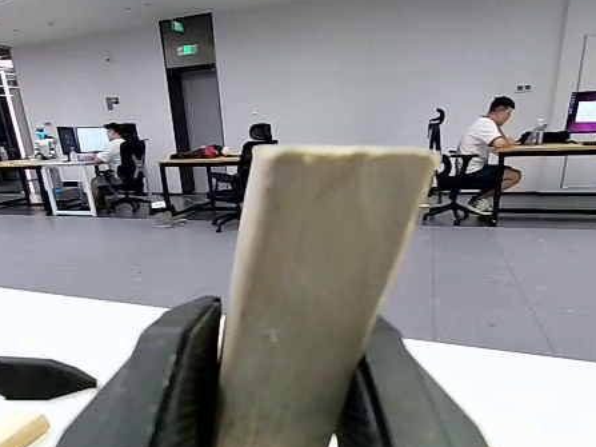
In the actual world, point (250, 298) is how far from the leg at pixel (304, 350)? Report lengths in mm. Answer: 14
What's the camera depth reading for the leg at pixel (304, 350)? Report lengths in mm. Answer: 68
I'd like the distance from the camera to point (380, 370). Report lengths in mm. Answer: 68
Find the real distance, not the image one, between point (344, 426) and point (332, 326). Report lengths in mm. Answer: 22
